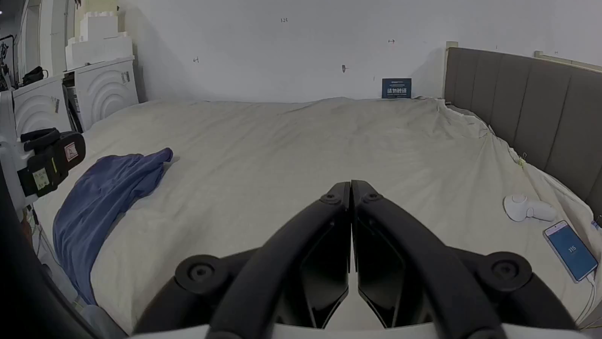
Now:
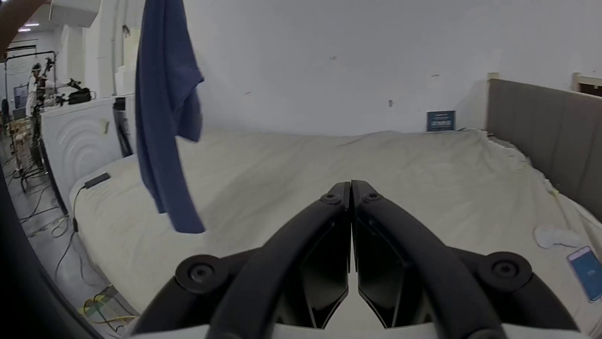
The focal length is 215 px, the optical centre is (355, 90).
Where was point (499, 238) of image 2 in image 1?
[464, 209]
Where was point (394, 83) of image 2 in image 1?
[347, 47]
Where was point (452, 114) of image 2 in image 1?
[408, 81]
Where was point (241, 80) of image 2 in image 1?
[190, 46]
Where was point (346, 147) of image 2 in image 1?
[295, 114]
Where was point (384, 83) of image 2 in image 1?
[337, 47]
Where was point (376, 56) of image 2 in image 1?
[330, 19]
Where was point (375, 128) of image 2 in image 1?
[328, 95]
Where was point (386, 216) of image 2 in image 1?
on the gripper
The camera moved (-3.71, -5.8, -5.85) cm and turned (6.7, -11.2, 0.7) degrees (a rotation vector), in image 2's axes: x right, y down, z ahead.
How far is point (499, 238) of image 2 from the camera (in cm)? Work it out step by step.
Match in image 1: (464, 209)
Lens distortion: too large to triangulate
Depth ~ 34.3 cm
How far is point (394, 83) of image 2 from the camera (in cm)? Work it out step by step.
Match in image 1: (347, 47)
Lens distortion: small
Without the rotation = (347, 47) rotated by (-6.7, 11.2, -0.7) degrees = (389, 72)
Shift in y = 72 - 83 = -11 px
Pixels from centre = 72 - 90 = -18 px
Depth = (focal length * move down - pixels from centre * move ahead) / shift = (215 * (-5.8) - (-18) * (-5.85)) / (-11) = (-1247 - 105.3) / (-11) = -1352.3 / (-11) = 122.9 cm
